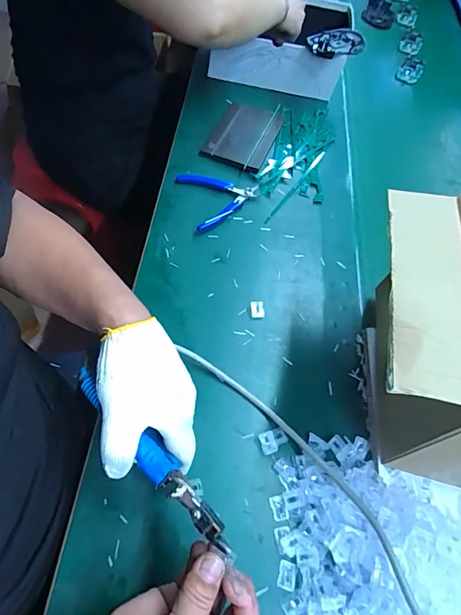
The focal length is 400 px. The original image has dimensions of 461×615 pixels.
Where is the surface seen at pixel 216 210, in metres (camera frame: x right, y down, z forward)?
(-0.026, -0.145, 0.583)

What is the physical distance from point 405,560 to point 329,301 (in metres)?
0.278

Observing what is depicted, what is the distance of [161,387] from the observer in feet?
1.152

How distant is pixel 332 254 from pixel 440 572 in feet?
1.176

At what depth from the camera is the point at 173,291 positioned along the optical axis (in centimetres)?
50.6

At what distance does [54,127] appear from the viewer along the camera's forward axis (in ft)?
2.431

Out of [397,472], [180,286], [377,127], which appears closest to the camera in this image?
[397,472]

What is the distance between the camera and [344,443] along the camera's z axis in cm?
46.6

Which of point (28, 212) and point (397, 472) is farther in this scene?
point (397, 472)

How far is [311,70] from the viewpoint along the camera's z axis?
27.78 inches

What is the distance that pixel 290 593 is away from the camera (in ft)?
1.296

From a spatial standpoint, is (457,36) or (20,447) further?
(457,36)

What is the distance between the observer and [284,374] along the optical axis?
0.499 metres

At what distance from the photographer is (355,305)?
559mm

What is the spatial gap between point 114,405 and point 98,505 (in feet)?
0.457

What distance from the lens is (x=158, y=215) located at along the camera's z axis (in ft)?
1.862

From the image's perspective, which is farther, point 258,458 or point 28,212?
point 258,458

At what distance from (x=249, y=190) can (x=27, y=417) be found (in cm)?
43.6

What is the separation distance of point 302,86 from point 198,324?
20.34 inches

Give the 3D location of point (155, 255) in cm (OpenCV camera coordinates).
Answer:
(-10.6, -7.2, 53.2)

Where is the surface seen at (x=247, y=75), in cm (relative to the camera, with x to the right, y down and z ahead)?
(2.6, -42.6, 71.3)

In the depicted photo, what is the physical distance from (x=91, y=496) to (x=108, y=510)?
0.070ft

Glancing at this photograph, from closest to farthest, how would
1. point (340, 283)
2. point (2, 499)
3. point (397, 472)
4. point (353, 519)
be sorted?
point (2, 499), point (353, 519), point (397, 472), point (340, 283)
